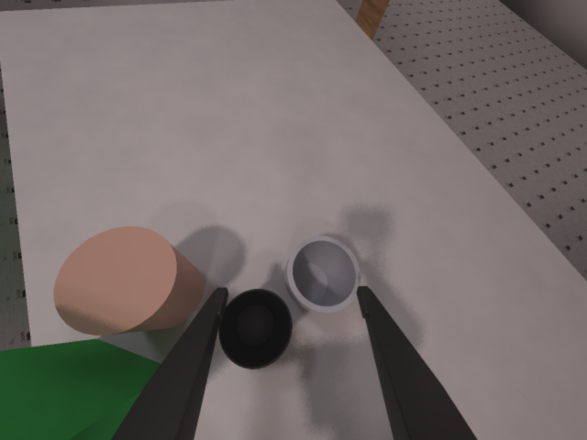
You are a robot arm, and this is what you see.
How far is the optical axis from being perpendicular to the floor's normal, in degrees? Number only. 65
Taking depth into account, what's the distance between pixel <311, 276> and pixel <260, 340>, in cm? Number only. 7.3
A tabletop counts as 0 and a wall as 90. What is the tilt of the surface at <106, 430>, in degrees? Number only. 90
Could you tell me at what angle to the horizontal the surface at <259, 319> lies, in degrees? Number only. 0
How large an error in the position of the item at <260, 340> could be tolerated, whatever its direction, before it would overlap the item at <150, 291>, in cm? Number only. 3.0
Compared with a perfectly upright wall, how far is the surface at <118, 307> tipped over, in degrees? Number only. 90
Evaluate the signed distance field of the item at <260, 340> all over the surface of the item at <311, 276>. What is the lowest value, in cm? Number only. 1.1
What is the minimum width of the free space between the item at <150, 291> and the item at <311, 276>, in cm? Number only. 7.0
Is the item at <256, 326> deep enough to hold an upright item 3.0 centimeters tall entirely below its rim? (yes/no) yes
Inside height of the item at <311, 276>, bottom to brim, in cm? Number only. 5.2
